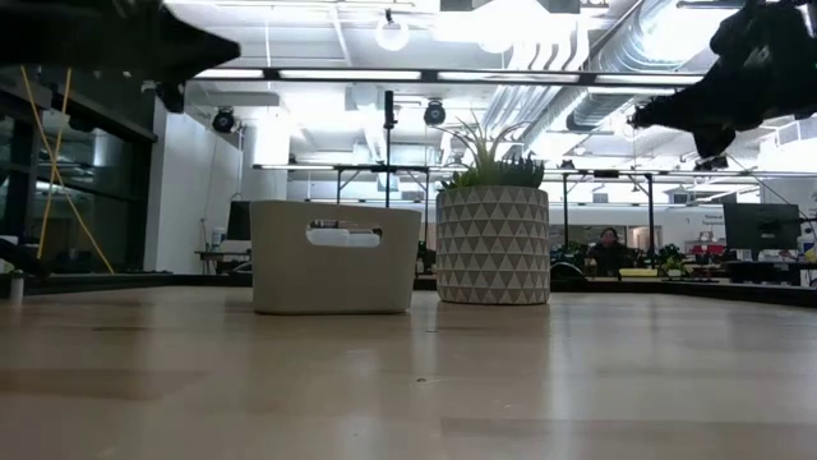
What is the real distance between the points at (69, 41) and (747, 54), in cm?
63.6
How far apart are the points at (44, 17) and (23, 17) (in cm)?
1.6
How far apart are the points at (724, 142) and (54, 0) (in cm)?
69.7
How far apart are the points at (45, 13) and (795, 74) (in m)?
0.628
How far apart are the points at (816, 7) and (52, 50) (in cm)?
70.7
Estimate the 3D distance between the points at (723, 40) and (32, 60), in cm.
67.6
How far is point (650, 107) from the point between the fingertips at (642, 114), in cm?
0.9
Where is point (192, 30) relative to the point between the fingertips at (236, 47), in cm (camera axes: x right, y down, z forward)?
-3.4, -0.7, -2.3
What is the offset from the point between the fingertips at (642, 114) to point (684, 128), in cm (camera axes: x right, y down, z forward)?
4.0, 1.6, -0.5
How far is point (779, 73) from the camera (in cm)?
32.1
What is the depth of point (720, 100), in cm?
39.7
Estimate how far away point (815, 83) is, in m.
0.368
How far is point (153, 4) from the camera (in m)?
0.380
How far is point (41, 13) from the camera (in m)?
0.370
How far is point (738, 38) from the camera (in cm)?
40.8
